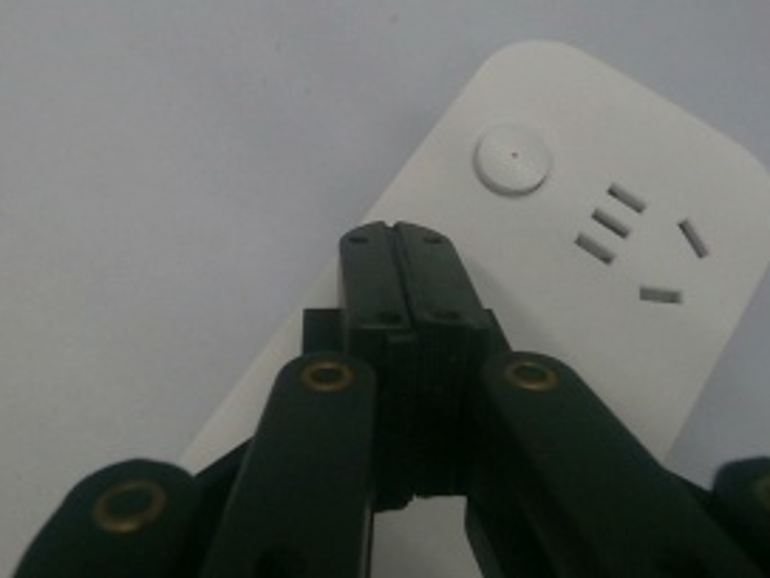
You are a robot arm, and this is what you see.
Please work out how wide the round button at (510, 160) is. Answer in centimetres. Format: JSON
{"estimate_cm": 1.5}

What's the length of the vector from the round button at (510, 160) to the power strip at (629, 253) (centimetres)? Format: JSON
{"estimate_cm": 2.8}

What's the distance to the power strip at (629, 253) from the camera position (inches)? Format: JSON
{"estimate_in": 4.5}

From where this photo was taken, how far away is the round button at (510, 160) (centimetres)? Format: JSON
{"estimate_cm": 11.8}

